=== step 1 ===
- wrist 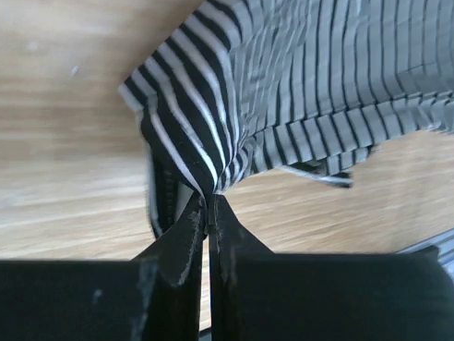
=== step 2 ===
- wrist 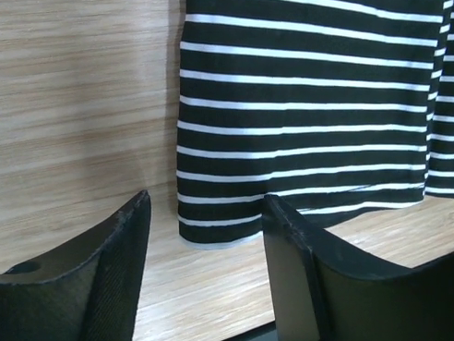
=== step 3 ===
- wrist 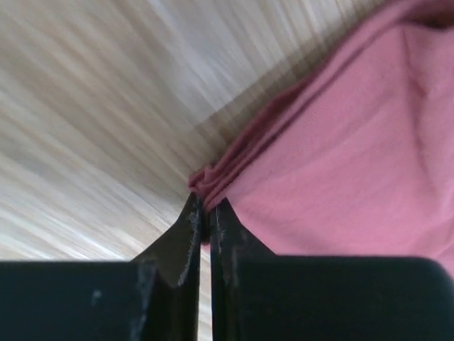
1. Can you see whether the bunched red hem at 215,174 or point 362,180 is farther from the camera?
Point 362,180.
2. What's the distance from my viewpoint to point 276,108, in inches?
~5.4 in.
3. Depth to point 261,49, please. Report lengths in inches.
~4.7 in.
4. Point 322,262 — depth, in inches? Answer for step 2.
~3.1 in.
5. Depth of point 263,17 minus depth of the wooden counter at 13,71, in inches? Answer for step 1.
~1.5 in.
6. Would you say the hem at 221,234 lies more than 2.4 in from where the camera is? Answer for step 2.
Yep.
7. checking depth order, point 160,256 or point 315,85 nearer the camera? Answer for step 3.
Point 160,256.
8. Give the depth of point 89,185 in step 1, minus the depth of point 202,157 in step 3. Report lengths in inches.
2.1 in.
